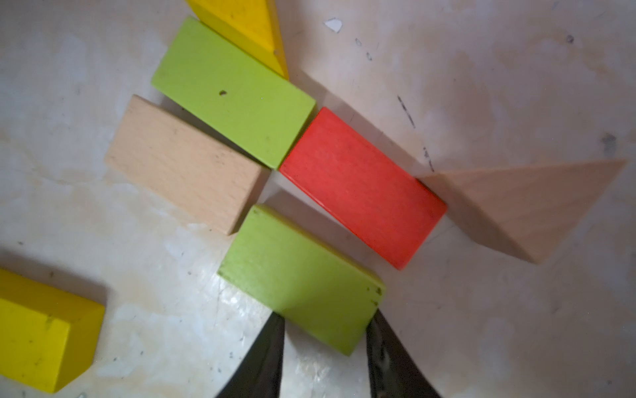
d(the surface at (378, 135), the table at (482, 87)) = 50 mm
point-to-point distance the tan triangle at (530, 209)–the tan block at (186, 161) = 122 mm
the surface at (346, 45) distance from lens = 101 mm
